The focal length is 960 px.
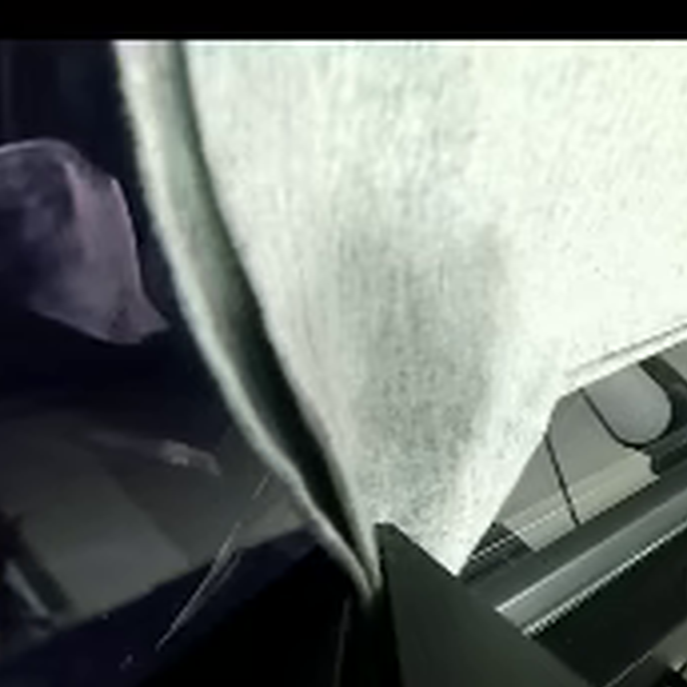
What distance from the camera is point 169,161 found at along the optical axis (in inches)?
5.44

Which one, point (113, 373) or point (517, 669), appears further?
point (113, 373)

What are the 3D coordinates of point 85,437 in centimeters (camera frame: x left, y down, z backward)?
(4.1, 1.5, -15.2)

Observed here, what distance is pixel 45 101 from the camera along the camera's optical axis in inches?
4.90

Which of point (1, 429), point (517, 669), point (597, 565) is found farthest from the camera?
point (597, 565)

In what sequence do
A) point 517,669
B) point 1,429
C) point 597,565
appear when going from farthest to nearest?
point 597,565
point 1,429
point 517,669

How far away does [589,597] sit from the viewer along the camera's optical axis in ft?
1.259

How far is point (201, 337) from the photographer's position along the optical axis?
0.157 meters

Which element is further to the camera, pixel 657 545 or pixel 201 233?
pixel 657 545

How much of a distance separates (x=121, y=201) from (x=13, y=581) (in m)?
0.061

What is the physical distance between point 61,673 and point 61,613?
25 millimetres

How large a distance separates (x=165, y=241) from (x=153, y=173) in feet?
0.038

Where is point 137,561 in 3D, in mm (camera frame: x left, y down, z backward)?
(38, 40, -175)

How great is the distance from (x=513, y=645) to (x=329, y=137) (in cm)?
8.3

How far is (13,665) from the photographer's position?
0.178 meters

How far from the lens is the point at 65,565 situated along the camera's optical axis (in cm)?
16.4

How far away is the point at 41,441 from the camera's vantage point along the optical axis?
0.148 metres

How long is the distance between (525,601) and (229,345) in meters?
0.236

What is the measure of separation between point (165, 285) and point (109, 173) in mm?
21

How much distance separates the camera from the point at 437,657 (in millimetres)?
110

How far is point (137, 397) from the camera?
155 mm

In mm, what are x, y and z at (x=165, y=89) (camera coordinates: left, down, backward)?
(24, -34, -132)

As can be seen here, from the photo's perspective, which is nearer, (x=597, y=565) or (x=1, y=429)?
(x=1, y=429)
